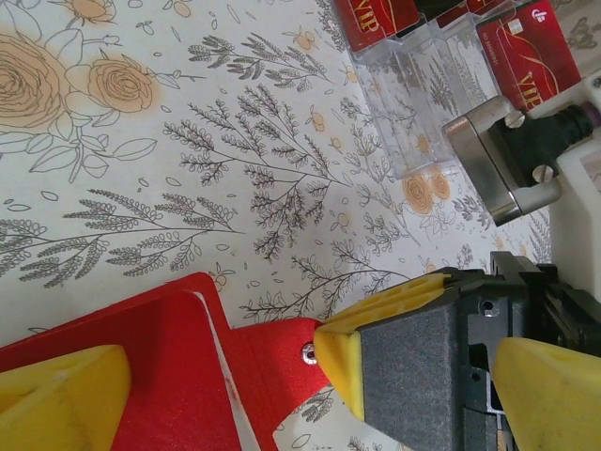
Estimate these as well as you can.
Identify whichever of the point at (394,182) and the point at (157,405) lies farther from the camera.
point at (394,182)
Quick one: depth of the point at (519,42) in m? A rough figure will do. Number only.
0.28
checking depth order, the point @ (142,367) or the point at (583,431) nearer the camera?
point at (583,431)
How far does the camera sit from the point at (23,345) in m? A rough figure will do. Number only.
0.11
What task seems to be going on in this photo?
A robot gripper is pulling on the flap of a red case, seemingly to open or close it.
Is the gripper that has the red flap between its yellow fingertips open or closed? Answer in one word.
Closed
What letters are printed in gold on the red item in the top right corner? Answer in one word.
VIP
